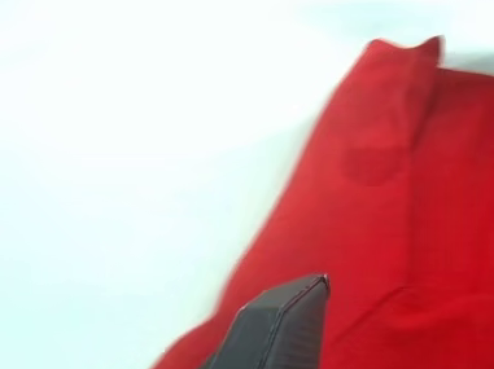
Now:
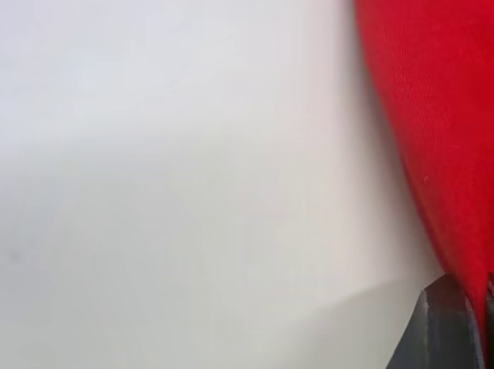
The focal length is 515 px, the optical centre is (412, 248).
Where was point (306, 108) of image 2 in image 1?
[154, 284]
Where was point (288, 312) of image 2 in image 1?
out of view
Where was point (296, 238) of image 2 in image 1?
[130, 353]
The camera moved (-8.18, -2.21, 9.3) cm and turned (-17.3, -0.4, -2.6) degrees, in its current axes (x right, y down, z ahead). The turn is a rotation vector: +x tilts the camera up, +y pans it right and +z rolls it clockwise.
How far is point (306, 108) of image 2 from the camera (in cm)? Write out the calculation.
In image 1: (154, 284)
Lens distortion: small
Corrected for the turn = (154, 284) rotated by (17.3, 0.4, 2.6) degrees = (153, 114)
Disparity in x = 153 - 306 = -153 px
Pixels from centre = 153 - 412 = -259 px
Depth = (focal length * move right - pixels from centre * move ahead) / disparity = (515 * (-8.18) - (-259) * 9.3) / (-153) = (-4212.7 - (-2408.7)) / (-153) = -1804 / (-153) = 11.8 cm
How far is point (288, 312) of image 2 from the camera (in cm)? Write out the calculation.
In image 1: out of view, so can't triangulate
Depth ≈ 9.4 cm
